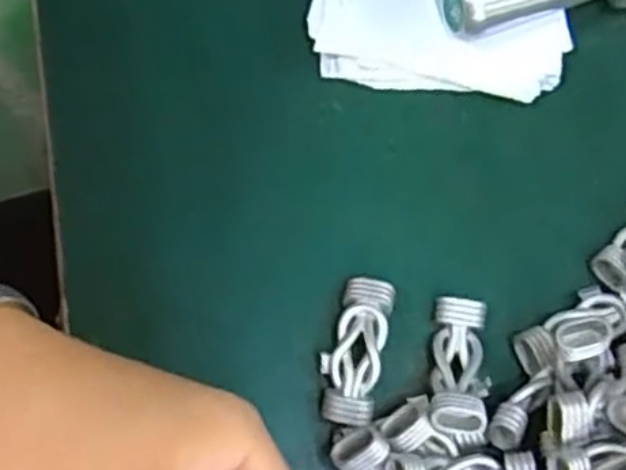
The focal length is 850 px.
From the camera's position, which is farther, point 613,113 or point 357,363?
point 613,113

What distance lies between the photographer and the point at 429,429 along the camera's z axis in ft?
0.82

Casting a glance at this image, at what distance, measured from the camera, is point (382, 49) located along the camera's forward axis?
298 millimetres

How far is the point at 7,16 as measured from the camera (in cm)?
111.4

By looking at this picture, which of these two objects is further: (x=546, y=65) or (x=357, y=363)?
(x=546, y=65)

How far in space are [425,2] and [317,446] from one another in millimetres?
155

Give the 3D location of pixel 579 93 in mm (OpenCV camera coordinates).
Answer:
(91, -49, 304)

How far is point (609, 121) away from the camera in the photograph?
30.2 cm

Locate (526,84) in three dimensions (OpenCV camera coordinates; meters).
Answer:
(0.071, -0.050, 0.296)

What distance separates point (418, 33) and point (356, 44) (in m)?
0.02

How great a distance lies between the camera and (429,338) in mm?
275

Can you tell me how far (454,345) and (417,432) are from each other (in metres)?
0.03

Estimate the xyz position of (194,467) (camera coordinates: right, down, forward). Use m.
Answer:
(-0.027, 0.053, 0.190)

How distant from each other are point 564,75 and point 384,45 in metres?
0.06

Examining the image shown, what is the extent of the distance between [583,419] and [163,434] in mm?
126

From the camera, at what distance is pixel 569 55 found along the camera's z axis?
12.00 inches

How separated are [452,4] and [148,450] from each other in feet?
0.59

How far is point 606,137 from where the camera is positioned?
0.981 ft

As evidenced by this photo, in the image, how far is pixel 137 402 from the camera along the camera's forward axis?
0.19 metres

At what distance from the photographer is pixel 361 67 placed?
0.976ft
